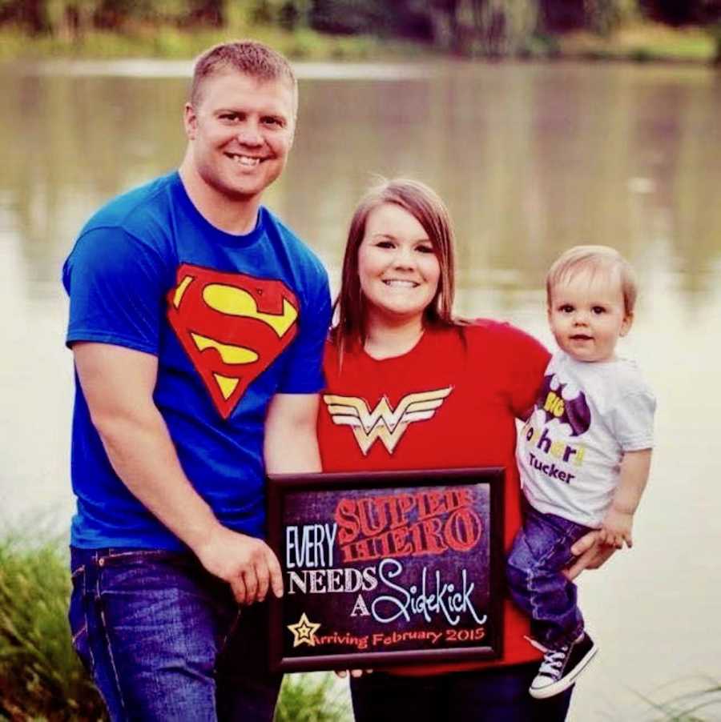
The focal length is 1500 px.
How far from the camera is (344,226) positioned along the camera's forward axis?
1120cm

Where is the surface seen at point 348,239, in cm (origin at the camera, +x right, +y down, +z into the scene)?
(-2, -24, 292)

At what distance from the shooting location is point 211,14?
46.5m

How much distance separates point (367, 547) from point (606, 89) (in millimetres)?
27144

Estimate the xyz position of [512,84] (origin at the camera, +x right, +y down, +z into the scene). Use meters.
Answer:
(3.12, -5.68, 30.84)

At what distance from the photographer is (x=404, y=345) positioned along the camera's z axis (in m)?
2.83

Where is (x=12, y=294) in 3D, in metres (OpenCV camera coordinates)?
(-2.01, -0.39, 8.68)

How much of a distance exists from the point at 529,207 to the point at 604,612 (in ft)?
27.7

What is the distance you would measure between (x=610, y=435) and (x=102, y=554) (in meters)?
0.92

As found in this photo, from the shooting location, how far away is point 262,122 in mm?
2578

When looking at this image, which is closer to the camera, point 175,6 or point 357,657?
point 357,657

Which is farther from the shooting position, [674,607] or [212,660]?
[674,607]

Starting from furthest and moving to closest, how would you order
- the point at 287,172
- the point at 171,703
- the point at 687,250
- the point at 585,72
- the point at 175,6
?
the point at 175,6, the point at 585,72, the point at 287,172, the point at 687,250, the point at 171,703

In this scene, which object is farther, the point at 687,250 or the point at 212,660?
the point at 687,250

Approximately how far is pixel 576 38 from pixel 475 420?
48.5 metres

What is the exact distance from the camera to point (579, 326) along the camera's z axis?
8.90ft

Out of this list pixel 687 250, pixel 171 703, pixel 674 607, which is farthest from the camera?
pixel 687 250

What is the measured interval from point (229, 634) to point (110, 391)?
53cm

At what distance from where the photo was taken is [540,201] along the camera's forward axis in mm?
13273

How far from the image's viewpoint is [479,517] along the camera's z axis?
270cm

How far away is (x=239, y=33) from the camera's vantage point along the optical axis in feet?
151

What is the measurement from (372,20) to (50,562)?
159 feet

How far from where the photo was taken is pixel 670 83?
100ft
